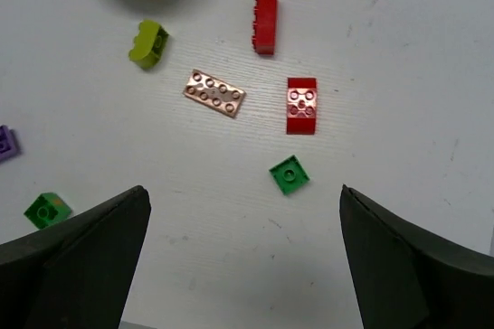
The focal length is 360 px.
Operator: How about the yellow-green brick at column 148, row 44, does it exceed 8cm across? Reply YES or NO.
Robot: NO.
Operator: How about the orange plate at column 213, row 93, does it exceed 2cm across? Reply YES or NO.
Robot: YES.
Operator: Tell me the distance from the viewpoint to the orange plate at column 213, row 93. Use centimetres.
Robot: 39.4cm.
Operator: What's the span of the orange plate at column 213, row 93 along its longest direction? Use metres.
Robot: 0.064m.
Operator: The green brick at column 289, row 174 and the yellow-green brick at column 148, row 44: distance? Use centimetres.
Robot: 20.4cm.
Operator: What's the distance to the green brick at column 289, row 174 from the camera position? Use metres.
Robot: 0.380m.
